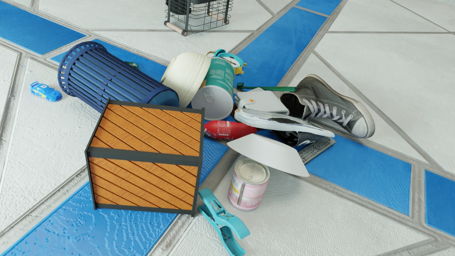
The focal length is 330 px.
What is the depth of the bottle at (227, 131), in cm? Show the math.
Edges: (204, 127), (256, 131)
Physical span parallel to the image plane ≈ 12.1 cm
Apparent span = √((256 − 204)² + (131 − 127)²) = 52 px
Depth = focal length × physical span ÷ apparent span = 330 × 12.1 ÷ 52 = 76.8 cm
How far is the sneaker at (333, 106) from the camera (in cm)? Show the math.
Edges: (280, 95), (374, 125)
Physical span parallel to the image plane ≈ 25.0 cm
Apparent span = √((374 − 280)² + (125 − 95)²) = 99 px
Depth = focal length × physical span ÷ apparent span = 330 × 25.0 ÷ 99 = 83.3 cm
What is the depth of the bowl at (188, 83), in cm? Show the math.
Edges: (209, 57), (179, 106)
Physical span parallel to the image plane ≈ 13.8 cm
Apparent span = √((209 − 179)² + (106 − 57)²) = 57 px
Depth = focal length × physical span ÷ apparent span = 330 × 13.8 ÷ 57 = 79.9 cm
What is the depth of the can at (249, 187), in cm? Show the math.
Edges: (255, 161), (239, 209)
Physical span parallel to the image plane ≈ 9.4 cm
Apparent span = √((255 − 239)² + (209 − 161)²) = 51 px
Depth = focal length × physical span ÷ apparent span = 330 × 9.4 ÷ 51 = 60.8 cm
